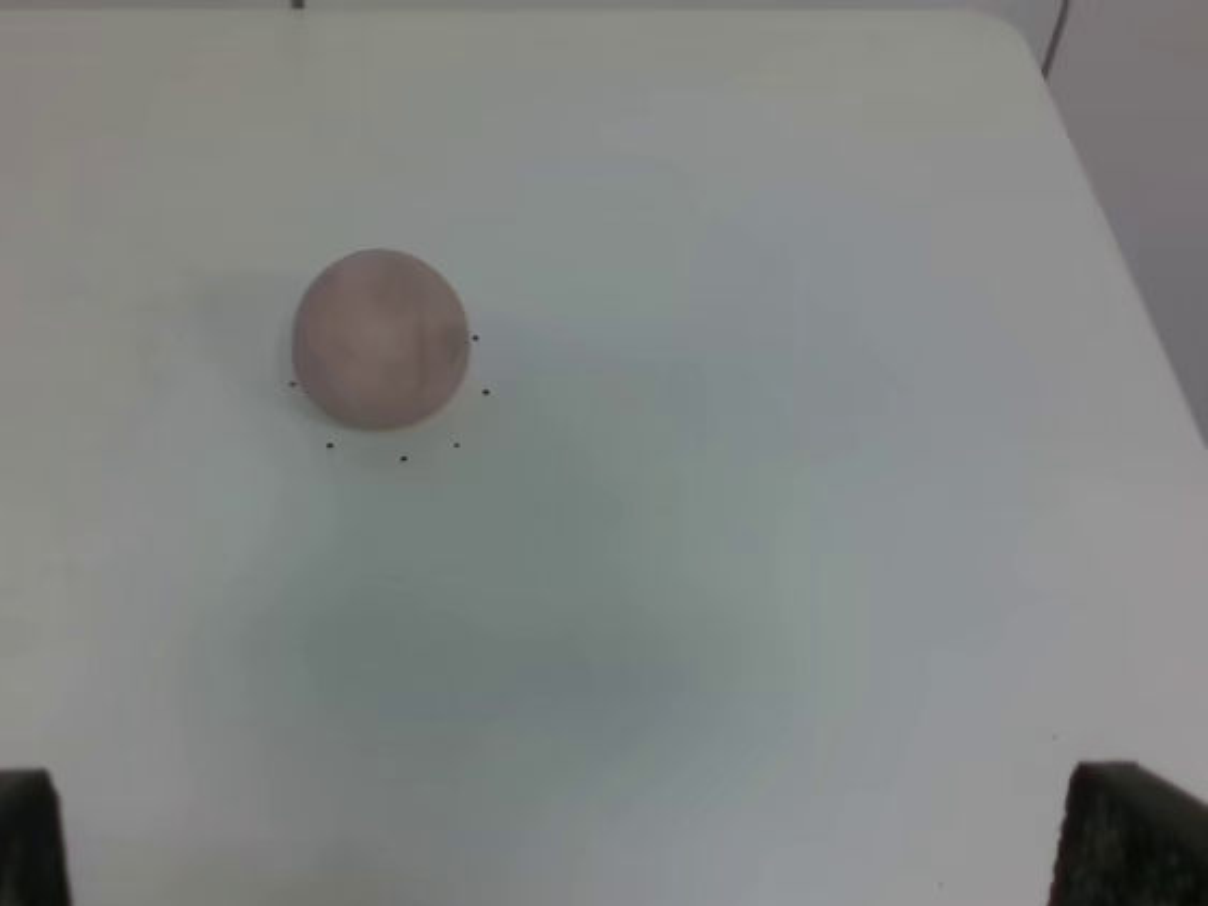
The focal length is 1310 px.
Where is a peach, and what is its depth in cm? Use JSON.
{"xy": [383, 334], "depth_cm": 46.8}
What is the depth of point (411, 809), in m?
0.402
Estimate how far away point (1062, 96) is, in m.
0.719
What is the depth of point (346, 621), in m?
0.445
